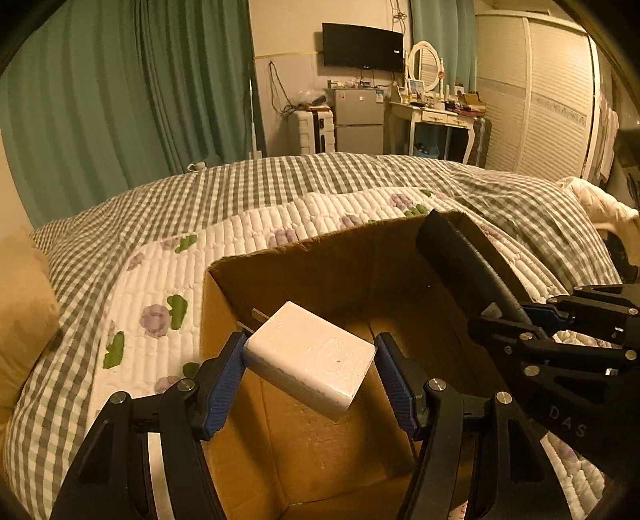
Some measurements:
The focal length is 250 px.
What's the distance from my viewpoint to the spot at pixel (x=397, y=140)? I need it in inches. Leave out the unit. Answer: 67.2
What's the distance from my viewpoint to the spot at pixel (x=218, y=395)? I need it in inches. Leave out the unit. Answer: 2.9
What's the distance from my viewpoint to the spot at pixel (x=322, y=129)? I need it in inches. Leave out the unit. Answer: 55.9
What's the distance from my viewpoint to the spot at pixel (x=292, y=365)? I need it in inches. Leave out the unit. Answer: 3.8
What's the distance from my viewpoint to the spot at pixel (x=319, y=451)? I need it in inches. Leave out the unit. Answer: 5.9
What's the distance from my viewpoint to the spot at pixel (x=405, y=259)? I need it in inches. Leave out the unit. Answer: 7.7
